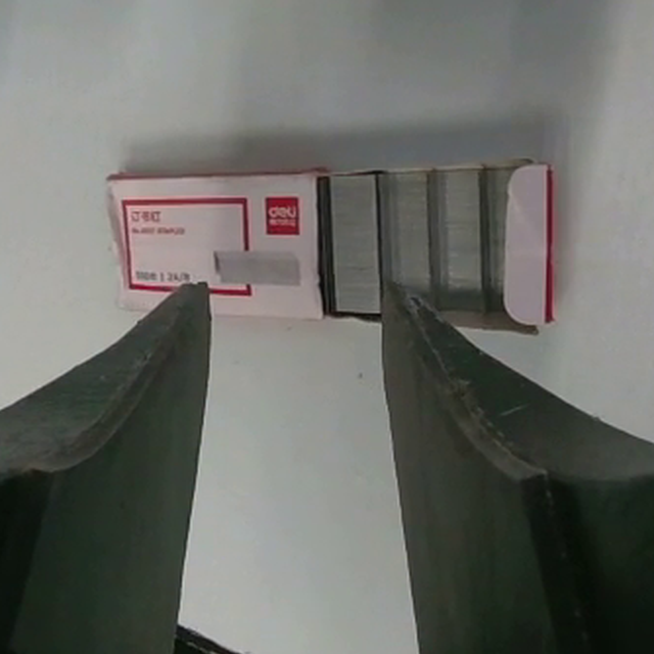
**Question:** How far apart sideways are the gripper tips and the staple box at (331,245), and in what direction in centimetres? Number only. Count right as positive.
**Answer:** 0.9

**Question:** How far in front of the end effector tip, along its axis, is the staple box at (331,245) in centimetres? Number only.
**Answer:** 3.9

